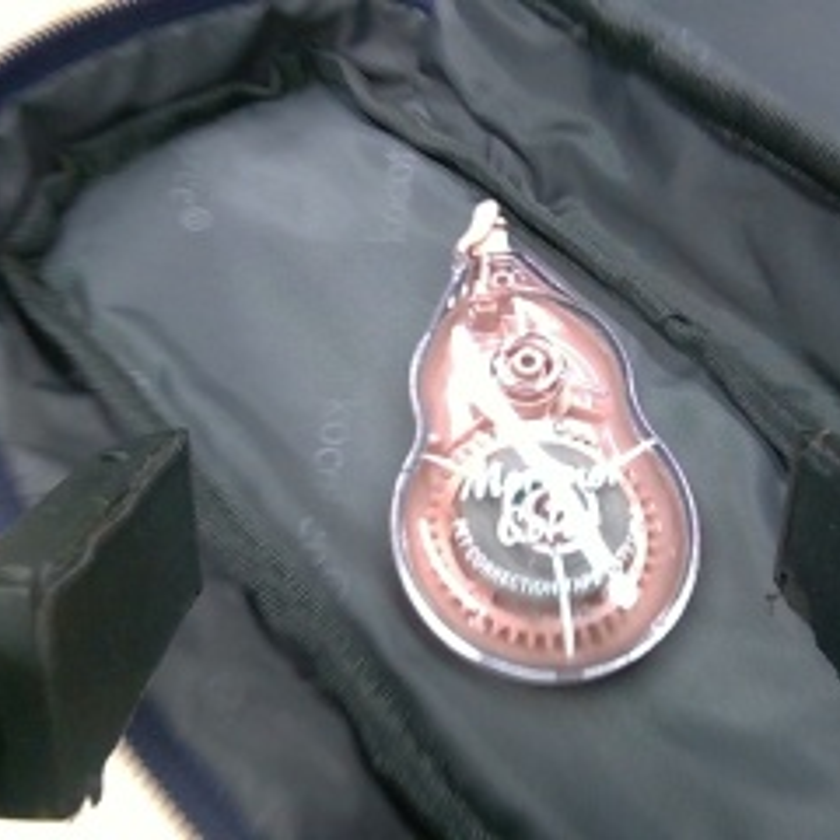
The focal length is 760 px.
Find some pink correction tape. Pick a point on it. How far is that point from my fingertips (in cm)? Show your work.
Where the fingertips would meet: at (482, 463), depth: about 11.2 cm
Pink correction tape: at (544, 516), depth: about 13.9 cm
Forward = object depth - fingertip depth = 13.9 - 11.2 = 2.7 cm
Right of the fingertips: about 1.3 cm
Down from the fingertips: about 1.1 cm
Straight-line distance = sqrt(forward^2 + right^2 + down^2) = sqrt(2.7^2 + 1.3^2 + 1.1^2) = 3.2 cm
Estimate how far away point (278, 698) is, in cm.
11.8
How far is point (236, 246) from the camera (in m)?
0.169
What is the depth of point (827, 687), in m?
0.125
